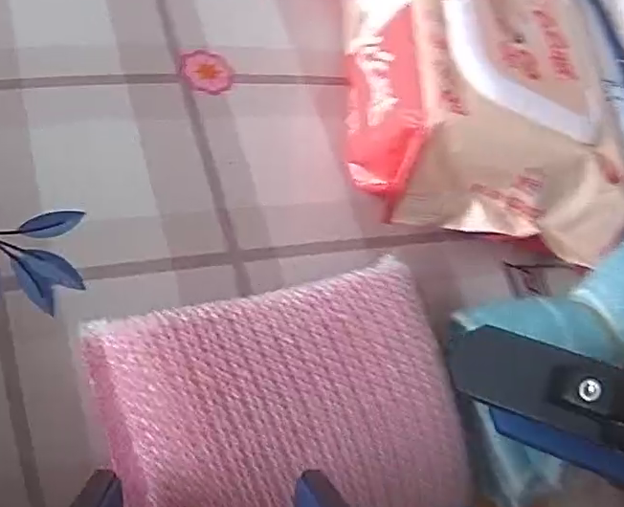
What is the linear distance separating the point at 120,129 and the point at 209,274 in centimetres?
6.3

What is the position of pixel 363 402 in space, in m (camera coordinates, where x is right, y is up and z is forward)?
(0.016, -0.045, 0.214)

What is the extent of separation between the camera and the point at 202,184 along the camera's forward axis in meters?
0.257

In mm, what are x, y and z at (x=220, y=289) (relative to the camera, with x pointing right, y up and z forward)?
(-31, -12, 243)

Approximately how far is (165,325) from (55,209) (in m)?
0.063

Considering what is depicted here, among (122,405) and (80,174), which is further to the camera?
(80,174)

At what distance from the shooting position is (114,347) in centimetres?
19.0

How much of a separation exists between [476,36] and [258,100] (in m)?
0.093

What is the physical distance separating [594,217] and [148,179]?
182mm

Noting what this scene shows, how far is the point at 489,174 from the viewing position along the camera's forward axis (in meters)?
0.276

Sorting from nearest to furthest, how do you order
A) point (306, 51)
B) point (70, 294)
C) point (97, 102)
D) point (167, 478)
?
1. point (167, 478)
2. point (70, 294)
3. point (97, 102)
4. point (306, 51)

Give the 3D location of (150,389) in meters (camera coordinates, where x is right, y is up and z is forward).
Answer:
(-0.044, -0.037, 0.189)

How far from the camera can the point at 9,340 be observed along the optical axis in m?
0.203

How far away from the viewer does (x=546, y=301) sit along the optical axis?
0.856 ft

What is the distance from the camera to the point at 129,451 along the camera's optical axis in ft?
0.600

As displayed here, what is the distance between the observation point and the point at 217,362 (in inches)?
7.89

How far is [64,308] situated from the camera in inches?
8.45

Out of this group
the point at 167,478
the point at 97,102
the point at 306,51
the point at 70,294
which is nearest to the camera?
the point at 167,478

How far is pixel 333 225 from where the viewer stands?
0.906 feet

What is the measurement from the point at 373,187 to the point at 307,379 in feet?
0.290

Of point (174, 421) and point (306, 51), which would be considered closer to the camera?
point (174, 421)

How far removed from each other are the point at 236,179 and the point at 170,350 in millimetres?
88

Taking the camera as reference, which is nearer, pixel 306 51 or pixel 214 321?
pixel 214 321
